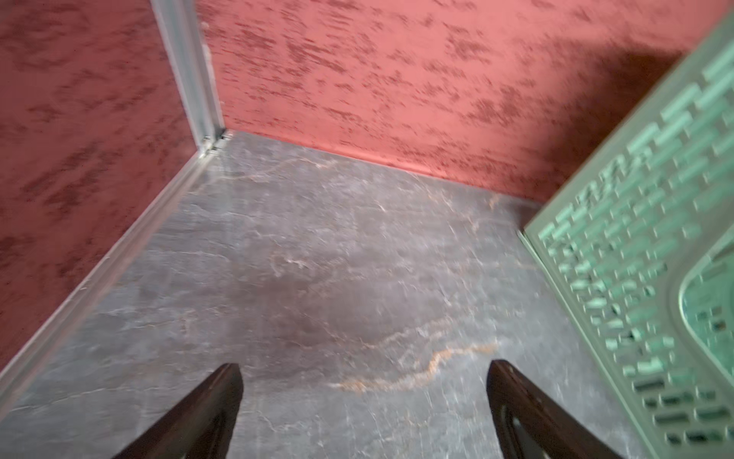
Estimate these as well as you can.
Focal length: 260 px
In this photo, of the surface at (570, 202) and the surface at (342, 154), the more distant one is the surface at (342, 154).
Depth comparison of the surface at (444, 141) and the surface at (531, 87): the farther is the surface at (444, 141).
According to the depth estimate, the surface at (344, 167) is 40.0 centimeters from the camera.
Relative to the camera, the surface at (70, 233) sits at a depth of 25.2 centimeters.
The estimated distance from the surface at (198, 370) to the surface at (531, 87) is 47.9 centimeters.
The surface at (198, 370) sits 20.6 centimeters from the camera.
